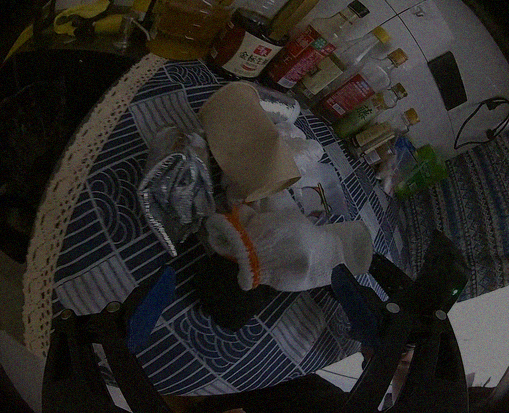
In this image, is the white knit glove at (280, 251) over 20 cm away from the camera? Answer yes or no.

No

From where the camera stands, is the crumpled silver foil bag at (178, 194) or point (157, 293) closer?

point (157, 293)

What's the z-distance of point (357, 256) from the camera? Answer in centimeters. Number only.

16.4

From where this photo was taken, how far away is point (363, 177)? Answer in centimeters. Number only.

42.4

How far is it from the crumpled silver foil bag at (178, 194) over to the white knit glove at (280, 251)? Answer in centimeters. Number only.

7.8

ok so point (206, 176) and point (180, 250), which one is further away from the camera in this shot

point (180, 250)

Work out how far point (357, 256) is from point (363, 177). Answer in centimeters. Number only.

33.4

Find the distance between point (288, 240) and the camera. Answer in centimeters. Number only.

12.0

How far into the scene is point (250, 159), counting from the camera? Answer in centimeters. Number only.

13.8

